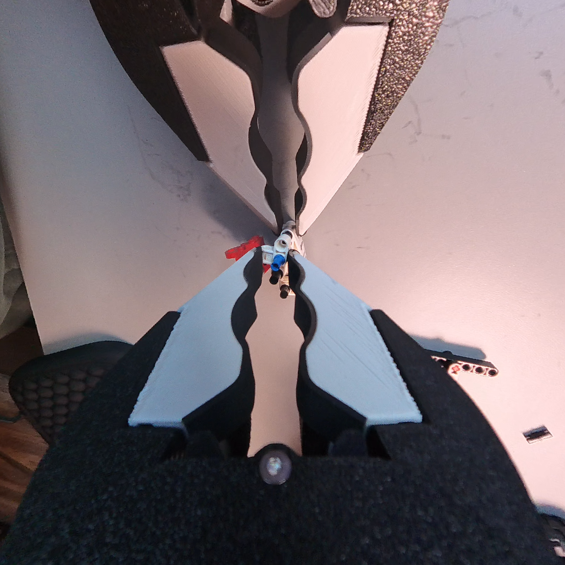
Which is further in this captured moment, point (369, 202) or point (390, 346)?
point (369, 202)

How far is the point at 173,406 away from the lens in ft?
0.21

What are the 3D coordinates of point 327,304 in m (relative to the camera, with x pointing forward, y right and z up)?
(0.099, 0.016, -0.007)

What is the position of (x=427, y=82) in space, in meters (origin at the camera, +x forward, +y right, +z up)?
(0.145, 0.073, 0.101)

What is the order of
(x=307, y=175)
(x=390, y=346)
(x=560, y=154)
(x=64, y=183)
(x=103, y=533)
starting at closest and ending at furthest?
(x=103, y=533), (x=390, y=346), (x=307, y=175), (x=560, y=154), (x=64, y=183)

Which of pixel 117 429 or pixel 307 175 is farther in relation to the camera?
pixel 307 175

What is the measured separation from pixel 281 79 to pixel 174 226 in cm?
11.3

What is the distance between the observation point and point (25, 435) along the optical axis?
159.7 centimetres

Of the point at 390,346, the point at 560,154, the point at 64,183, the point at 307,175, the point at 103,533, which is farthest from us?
the point at 64,183

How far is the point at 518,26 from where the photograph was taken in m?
0.13

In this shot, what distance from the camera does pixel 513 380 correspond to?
20.0cm

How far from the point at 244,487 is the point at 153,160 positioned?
19.5 cm

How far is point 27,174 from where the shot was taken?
0.676 feet

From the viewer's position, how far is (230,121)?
4.00 inches

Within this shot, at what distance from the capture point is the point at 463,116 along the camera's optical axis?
0.487 ft

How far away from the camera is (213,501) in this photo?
0.155 ft

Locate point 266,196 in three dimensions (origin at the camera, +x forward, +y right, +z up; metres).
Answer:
(0.136, -0.007, 0.041)

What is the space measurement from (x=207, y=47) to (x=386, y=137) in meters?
0.11

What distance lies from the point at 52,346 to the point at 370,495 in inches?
12.88

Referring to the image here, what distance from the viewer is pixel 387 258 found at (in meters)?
0.18

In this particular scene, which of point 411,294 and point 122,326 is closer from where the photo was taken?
point 411,294

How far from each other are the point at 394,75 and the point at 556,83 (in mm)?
111

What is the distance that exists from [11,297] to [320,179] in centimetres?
28.1
